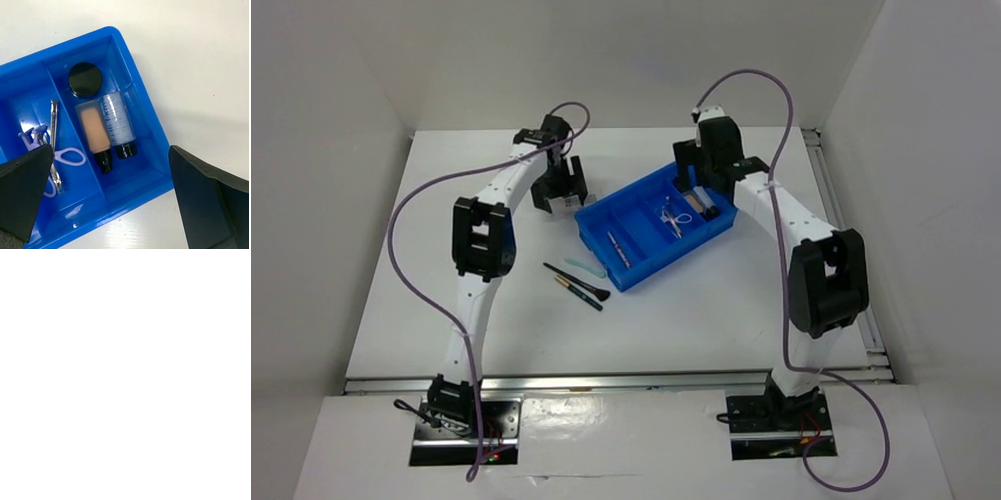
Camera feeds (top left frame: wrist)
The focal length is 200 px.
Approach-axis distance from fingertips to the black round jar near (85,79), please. Around 134 mm
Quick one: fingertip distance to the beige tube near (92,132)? Around 123 mm
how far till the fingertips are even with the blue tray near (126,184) Around 36 mm
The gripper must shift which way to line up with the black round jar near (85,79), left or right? Left
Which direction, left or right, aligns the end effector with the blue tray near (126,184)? Right
